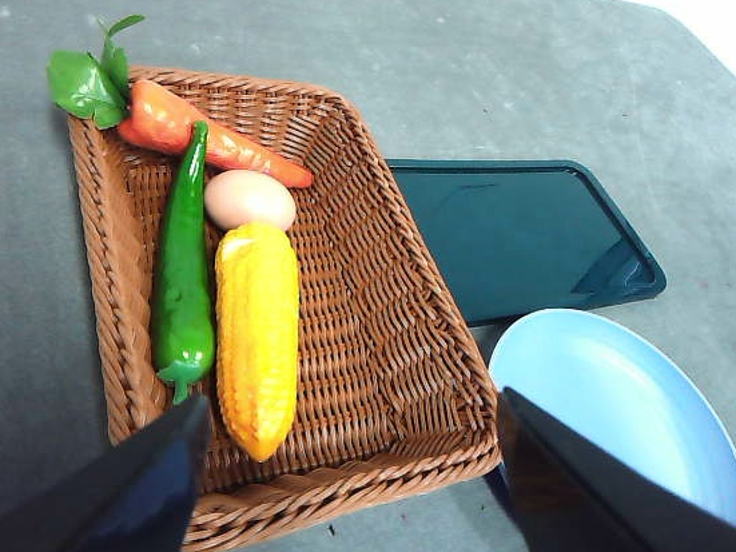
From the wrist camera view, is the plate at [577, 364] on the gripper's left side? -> No
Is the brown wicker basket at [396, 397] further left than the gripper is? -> No
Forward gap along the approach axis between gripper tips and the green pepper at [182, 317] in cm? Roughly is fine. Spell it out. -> Nineteen centimetres
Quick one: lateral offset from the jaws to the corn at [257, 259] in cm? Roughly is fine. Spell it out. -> Six centimetres left
